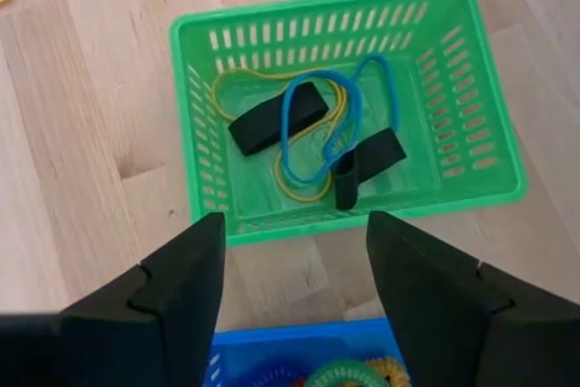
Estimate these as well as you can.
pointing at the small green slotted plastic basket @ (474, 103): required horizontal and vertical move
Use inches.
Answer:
right by 3.8 and up by 0.5
